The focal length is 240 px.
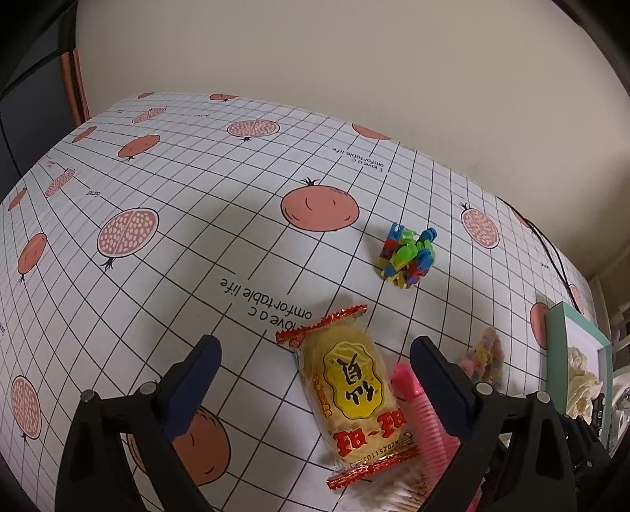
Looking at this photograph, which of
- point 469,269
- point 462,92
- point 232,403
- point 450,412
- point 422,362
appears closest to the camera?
point 450,412

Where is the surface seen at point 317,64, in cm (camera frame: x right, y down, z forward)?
(0.6, -36.8, 31.6)

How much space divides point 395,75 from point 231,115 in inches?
10.75

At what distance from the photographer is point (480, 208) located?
26.5cm

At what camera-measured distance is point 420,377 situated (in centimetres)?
9.4

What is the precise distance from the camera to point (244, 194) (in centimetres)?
20.8

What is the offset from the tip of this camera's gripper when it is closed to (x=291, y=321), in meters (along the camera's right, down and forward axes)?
(-0.014, -0.002, 0.022)

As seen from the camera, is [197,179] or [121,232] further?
[197,179]

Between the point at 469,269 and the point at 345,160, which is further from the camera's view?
the point at 345,160

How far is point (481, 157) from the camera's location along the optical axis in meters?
0.315

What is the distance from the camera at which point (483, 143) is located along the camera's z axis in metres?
0.295

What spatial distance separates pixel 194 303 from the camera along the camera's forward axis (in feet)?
0.487

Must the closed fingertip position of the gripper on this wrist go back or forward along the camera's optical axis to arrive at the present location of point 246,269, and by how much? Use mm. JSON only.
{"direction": "forward", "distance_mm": 37}

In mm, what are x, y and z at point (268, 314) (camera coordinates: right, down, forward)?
(-29, 28, 153)

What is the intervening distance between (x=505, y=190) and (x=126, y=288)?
55.9 centimetres

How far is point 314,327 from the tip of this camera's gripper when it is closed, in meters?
0.004

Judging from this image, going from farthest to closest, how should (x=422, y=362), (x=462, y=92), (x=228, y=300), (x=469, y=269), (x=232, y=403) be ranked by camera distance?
(x=462, y=92), (x=469, y=269), (x=228, y=300), (x=232, y=403), (x=422, y=362)

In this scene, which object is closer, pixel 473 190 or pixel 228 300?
pixel 228 300

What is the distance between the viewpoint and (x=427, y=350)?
0.299 ft

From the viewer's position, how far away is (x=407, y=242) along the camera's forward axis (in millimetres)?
153

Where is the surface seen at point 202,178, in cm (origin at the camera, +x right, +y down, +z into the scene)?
(-11.3, -9.4, 21.5)

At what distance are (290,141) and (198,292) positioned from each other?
21.7 cm

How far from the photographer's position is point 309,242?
7.42 inches

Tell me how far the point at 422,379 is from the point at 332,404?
0.151 feet

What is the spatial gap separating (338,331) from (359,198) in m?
0.146

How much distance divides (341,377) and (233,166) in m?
0.226

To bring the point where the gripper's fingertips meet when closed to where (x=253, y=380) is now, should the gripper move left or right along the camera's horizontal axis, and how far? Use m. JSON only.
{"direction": "left", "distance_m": 0.035}
